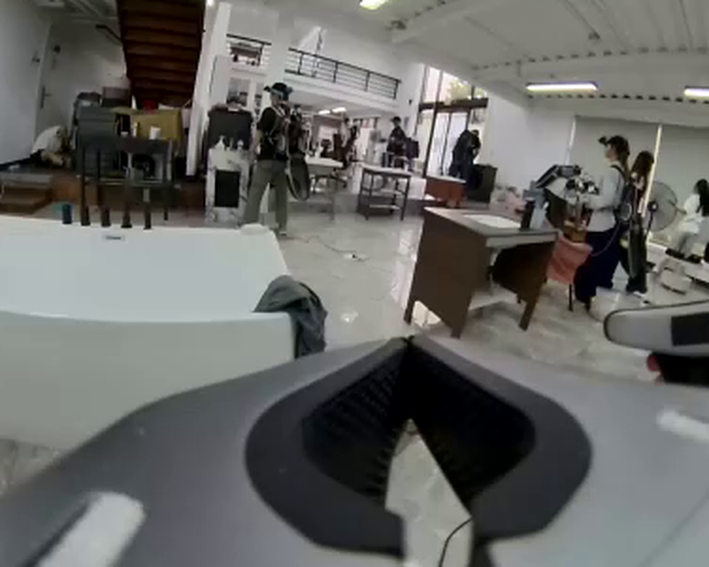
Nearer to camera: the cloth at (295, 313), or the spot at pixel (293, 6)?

cloth at (295, 313)

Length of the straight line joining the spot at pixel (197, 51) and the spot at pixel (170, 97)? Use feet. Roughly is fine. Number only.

3

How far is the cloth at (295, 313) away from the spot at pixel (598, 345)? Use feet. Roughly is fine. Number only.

7

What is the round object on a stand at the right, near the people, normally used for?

Blowing air to cool people

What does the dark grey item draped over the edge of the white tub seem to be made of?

It seems to be made of soft fabric.

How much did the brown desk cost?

Can't tell from the photo.

